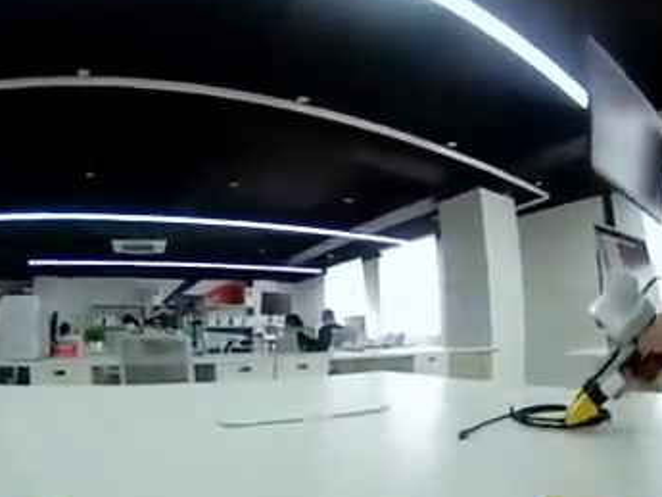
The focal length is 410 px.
[request] Tell me: pixel <380, 139> or pixel <198, 436>, which is nearer the camera? Tell me briefly.
[reply] Checking pixel <380, 139> against pixel <198, 436>, the one with less depth is pixel <198, 436>.
[request] What is the depth value of pixel <415, 196>? A rough figure will do. Tell me briefly.
[reply] Pixel <415, 196> lies at roughly 5.5m from the camera.
[request] How far does pixel <398, 196> lie from the point of view of this shot? A rough figure will do. Tell me briefly.
[reply] Along the camera's viewing axis, pixel <398, 196> is 5.4m out.
